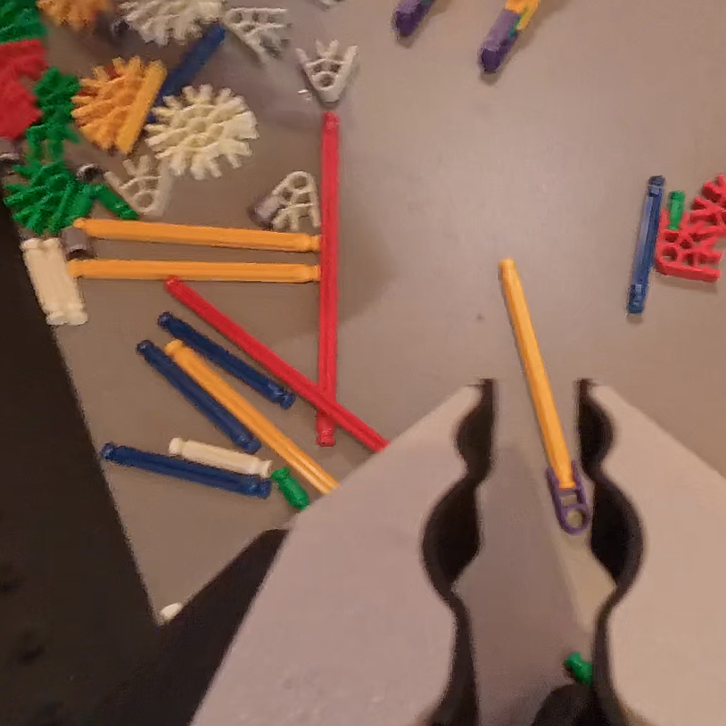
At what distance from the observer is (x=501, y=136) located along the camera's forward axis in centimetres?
28.5

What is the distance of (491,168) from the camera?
0.281m

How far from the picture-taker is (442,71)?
0.992 ft

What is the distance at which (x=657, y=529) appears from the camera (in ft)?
0.280

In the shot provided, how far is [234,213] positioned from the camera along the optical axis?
29.3cm

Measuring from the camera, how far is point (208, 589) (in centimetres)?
8.8

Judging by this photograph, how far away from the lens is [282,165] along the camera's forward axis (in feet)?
0.978
